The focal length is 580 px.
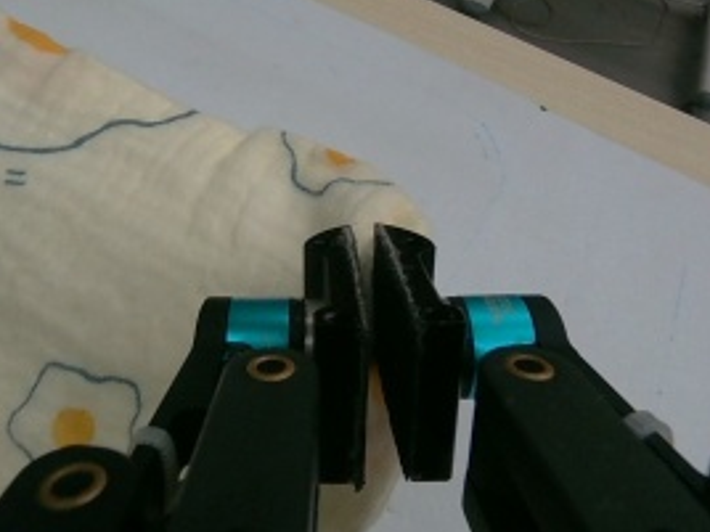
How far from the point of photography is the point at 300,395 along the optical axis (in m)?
0.07

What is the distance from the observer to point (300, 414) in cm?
6.2

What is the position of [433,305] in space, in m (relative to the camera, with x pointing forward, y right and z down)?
(0.082, 0.011, 0.005)

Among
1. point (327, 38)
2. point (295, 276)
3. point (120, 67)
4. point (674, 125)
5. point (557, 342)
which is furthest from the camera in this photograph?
point (674, 125)

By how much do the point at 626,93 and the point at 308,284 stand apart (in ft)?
0.82

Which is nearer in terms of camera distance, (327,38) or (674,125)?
(327,38)

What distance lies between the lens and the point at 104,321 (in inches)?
4.56

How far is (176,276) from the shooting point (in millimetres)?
114

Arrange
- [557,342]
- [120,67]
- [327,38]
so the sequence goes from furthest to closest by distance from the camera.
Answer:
[327,38] → [120,67] → [557,342]

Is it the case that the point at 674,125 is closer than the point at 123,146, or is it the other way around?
the point at 123,146

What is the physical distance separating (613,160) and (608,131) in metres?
0.02

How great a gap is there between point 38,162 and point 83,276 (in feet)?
0.10

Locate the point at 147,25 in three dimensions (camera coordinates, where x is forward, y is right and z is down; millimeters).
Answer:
(235, -88, -102)

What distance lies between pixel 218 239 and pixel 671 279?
0.558ft

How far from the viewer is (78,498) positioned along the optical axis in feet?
0.17

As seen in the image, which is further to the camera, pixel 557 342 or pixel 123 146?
pixel 123 146

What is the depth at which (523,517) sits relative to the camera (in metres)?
0.07

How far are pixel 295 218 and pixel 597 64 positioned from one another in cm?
153.8

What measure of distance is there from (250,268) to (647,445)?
74 mm

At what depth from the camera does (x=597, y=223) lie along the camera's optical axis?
0.22 meters

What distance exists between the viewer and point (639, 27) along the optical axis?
157.2 centimetres

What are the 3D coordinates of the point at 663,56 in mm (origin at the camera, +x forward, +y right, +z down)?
(1512, 775, -530)

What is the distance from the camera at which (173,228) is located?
11.5cm
